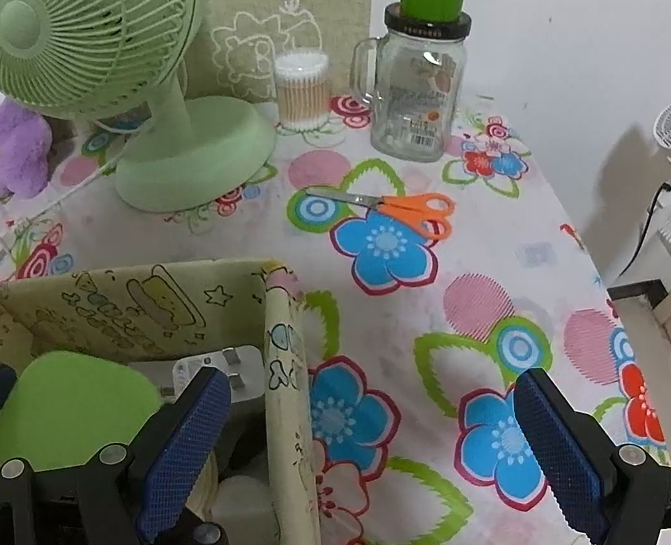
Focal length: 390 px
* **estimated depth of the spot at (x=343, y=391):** 23.7 centimeters
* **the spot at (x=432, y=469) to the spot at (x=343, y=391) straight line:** 7.3 centimeters
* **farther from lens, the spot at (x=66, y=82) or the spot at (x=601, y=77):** the spot at (x=601, y=77)
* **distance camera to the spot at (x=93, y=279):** 17.4 centimeters
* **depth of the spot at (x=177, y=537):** 8.2 centimeters
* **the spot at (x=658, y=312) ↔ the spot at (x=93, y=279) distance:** 148.3 centimeters
